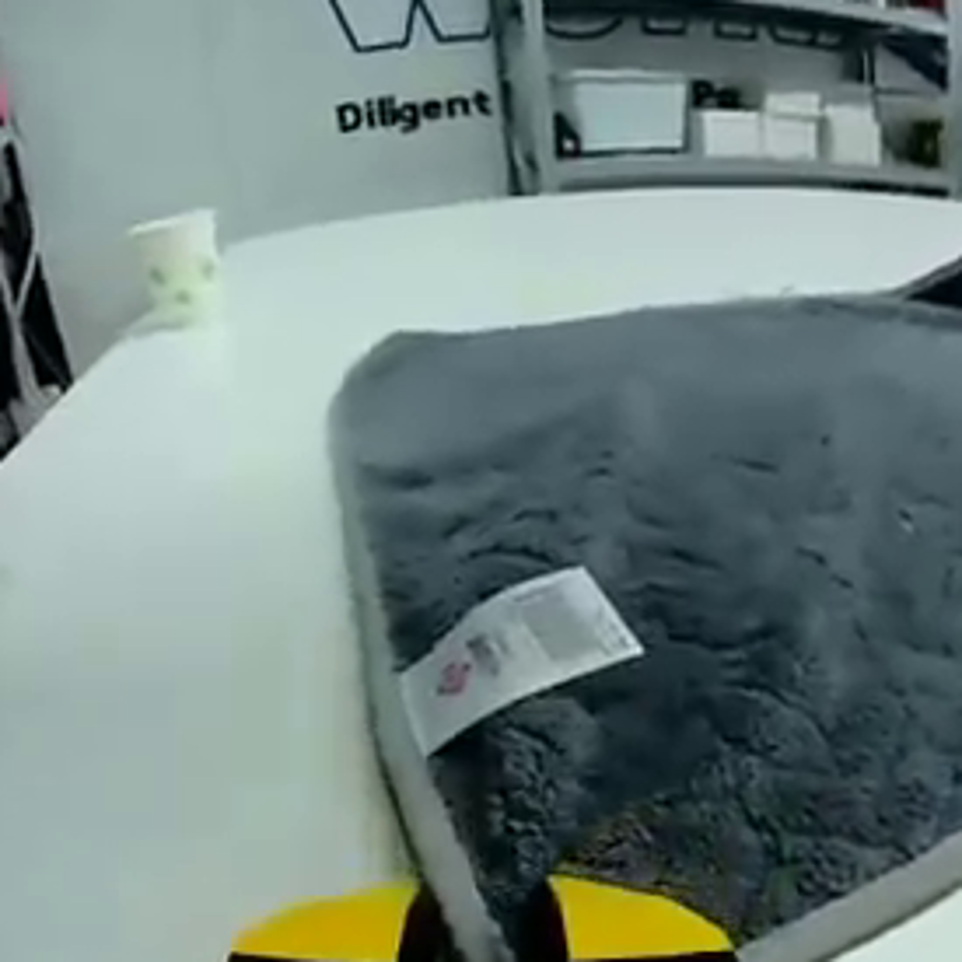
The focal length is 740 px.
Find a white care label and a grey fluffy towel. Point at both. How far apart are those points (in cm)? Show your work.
White care label: pixel (543, 631), depth: about 17.6 cm
Grey fluffy towel: pixel (932, 540), depth: about 19.2 cm
Difference across the image: about 12.4 cm
Depth difference = 19.2 - 17.6 = 1.6 cm
Distance = sqrt(difference across the image^2 + depth difference^2) = sqrt(12.4^2 + 1.6^2) = 12.5 cm
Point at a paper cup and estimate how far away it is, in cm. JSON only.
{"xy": [180, 253], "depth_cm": 48.7}
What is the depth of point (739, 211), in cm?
75.4
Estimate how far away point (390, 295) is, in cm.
50.6
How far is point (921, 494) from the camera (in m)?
0.209
